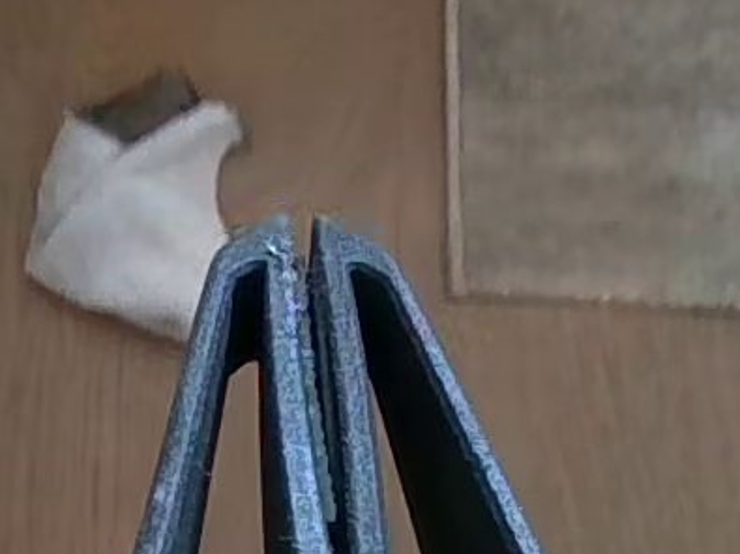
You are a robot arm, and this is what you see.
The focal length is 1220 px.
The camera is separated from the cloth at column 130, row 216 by 0.68 metres.
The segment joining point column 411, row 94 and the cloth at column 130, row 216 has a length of 0.20 metres.
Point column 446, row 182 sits 0.76 metres from the camera.
